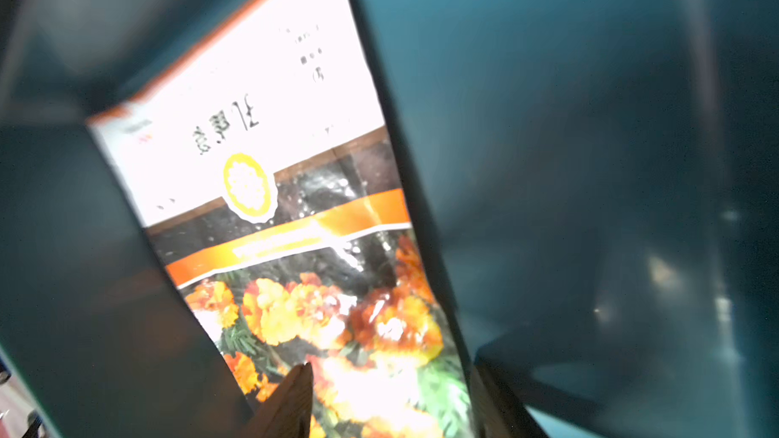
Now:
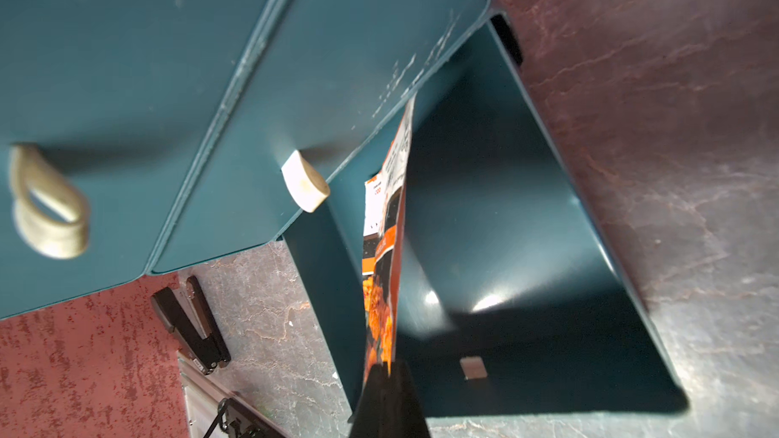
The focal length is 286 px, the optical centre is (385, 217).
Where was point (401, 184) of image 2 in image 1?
moved
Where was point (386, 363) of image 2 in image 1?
moved
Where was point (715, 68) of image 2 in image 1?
out of view
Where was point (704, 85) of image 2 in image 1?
out of view
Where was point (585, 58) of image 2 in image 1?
out of view
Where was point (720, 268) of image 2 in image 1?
out of view
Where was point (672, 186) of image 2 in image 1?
out of view
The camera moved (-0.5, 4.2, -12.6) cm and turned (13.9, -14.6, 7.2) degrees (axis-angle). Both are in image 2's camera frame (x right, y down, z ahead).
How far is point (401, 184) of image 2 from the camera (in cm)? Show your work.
Same point in image 1: it moved, so can't triangulate
Estimated depth ≈ 12.7 cm
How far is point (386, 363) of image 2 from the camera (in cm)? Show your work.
Same point in image 1: it moved, so can't triangulate
Estimated depth ≈ 9.0 cm
